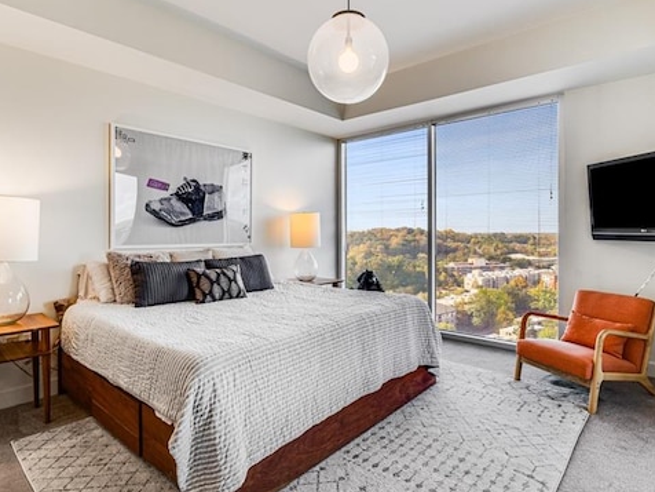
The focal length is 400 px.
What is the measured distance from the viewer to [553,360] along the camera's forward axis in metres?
2.98

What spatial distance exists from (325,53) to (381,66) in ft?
1.06

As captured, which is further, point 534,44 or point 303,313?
point 534,44

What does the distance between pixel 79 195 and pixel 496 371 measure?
3.79 m

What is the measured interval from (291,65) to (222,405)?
3.48 m

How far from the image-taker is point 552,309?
156 inches

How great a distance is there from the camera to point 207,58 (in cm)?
334

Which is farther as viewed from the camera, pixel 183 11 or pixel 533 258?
pixel 533 258

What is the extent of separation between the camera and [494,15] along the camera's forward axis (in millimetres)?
3148

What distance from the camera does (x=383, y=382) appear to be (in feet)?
8.50

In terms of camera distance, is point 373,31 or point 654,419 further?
point 654,419

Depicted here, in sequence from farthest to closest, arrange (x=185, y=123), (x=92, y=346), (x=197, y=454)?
(x=185, y=123) → (x=92, y=346) → (x=197, y=454)

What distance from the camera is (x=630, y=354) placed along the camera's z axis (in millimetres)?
2997

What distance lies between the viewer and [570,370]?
2.87 metres

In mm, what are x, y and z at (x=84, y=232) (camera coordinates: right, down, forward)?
(-1963, -115, 3266)

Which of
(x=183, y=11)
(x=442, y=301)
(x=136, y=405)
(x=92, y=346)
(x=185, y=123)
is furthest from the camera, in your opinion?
(x=442, y=301)

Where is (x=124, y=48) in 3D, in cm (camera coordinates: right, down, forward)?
(-147, -143, 288)

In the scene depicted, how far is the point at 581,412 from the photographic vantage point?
274 centimetres

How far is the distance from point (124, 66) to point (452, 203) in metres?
3.52

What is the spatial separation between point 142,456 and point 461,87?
3822 millimetres

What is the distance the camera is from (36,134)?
2.97m

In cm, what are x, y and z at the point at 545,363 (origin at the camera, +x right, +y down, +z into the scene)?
(163, 87, 303)

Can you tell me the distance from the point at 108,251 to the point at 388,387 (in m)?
2.52
